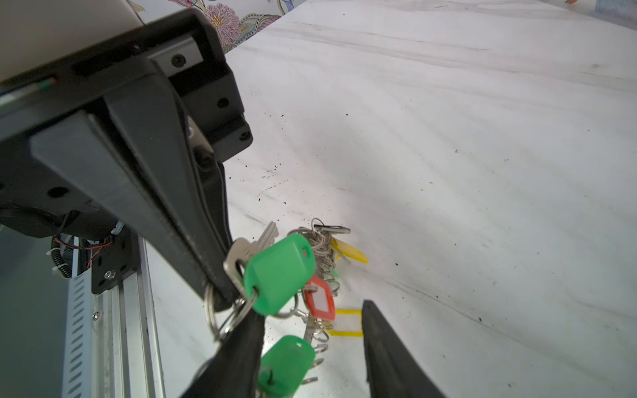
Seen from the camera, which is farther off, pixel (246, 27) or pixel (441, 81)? pixel (246, 27)
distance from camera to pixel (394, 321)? Roughly 0.217 m from the viewpoint.
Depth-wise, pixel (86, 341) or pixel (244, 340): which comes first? Pixel (244, 340) is nearer.
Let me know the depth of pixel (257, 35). Looks like 0.520 m.
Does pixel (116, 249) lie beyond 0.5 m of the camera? nope
